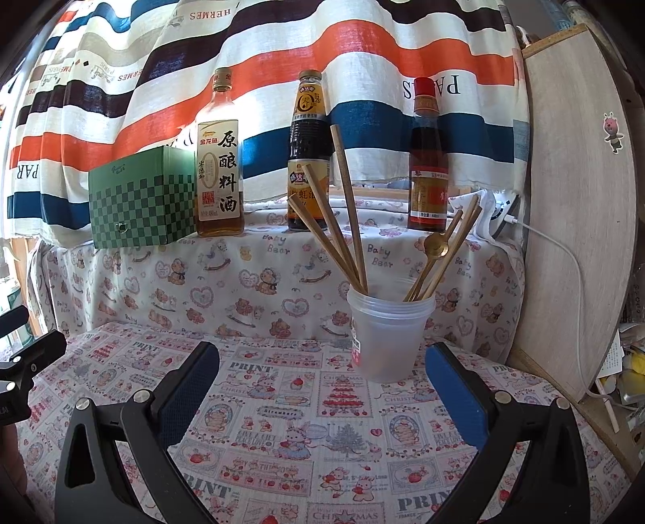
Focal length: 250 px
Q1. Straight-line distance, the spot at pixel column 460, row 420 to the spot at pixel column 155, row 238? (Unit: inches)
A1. ~14 inches

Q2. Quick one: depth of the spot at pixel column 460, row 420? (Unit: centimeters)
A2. ~7 centimeters

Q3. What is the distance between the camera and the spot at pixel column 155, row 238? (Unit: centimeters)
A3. ~28 centimeters

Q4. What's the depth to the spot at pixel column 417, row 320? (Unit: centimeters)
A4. ~22 centimeters

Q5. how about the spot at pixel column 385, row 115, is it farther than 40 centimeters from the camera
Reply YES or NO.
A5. NO

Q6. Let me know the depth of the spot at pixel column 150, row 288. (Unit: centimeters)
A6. ~31 centimeters

